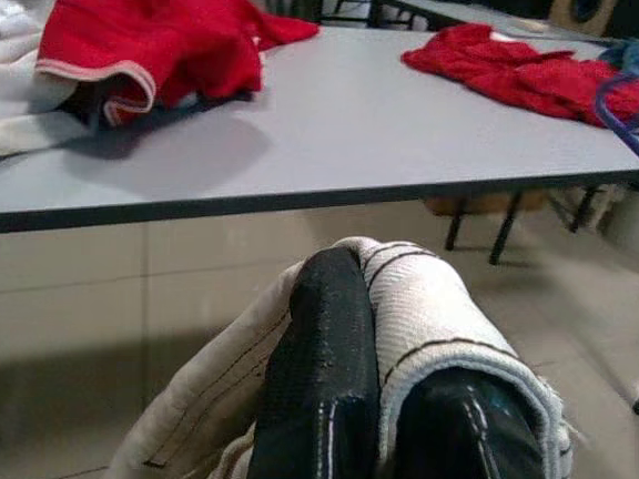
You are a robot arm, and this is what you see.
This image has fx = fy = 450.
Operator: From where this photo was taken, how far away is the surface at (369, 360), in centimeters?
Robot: It's roughly 6.1 centimeters from the lens.
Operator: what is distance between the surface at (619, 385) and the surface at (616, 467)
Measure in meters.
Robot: 0.232 meters or so.
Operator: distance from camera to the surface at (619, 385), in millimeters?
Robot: 1061 millimeters from the camera.
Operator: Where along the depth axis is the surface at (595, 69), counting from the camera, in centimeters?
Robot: That's 59.6 centimeters.
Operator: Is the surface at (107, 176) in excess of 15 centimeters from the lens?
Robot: Yes
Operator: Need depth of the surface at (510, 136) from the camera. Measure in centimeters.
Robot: Approximately 47.1 centimeters.
